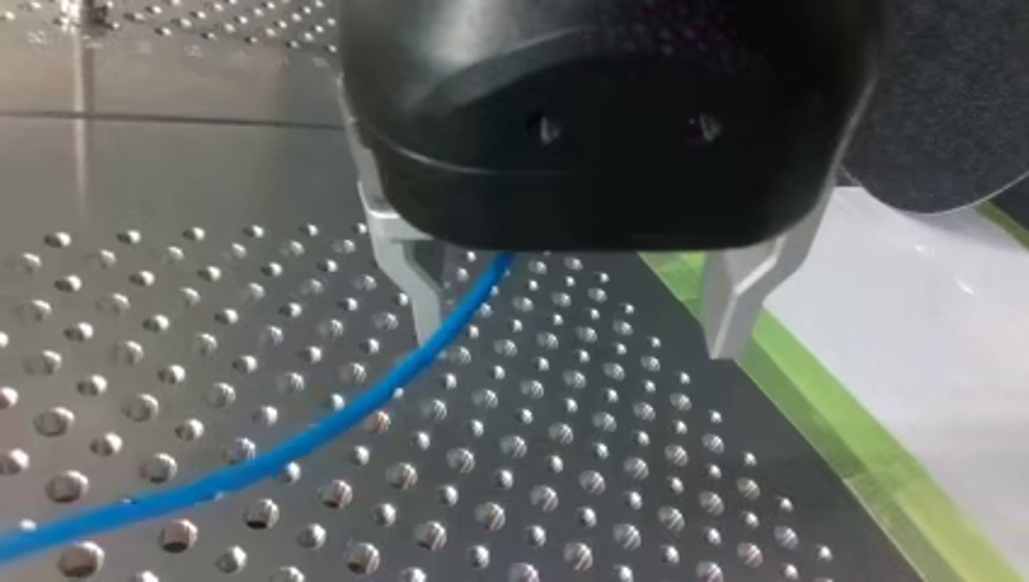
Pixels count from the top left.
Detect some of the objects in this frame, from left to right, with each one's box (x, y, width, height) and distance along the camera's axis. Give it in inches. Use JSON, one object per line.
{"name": "blue cable", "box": [0, 252, 514, 313], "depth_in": 6.8}
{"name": "green tape", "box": [643, 255, 379, 327], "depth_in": 11.3}

